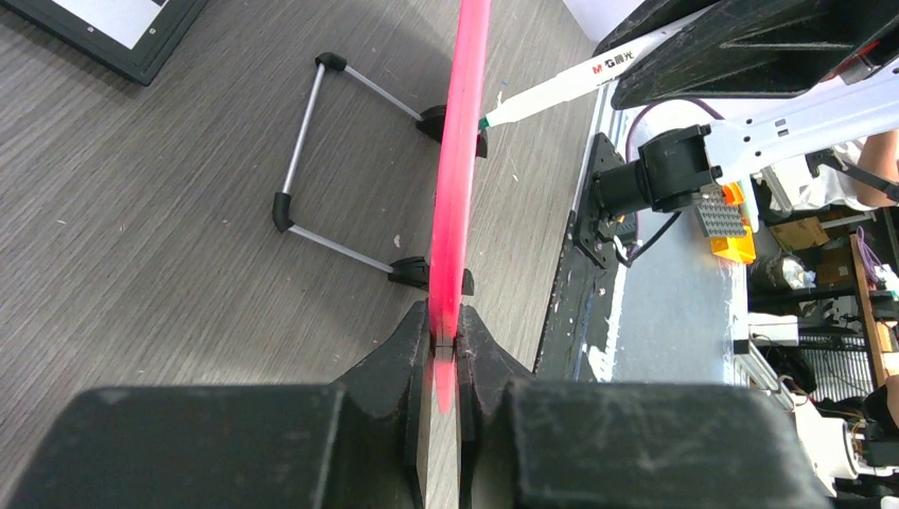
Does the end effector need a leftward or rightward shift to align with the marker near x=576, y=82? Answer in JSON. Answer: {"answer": "right"}
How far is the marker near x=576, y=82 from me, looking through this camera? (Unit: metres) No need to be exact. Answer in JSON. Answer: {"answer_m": 0.16}
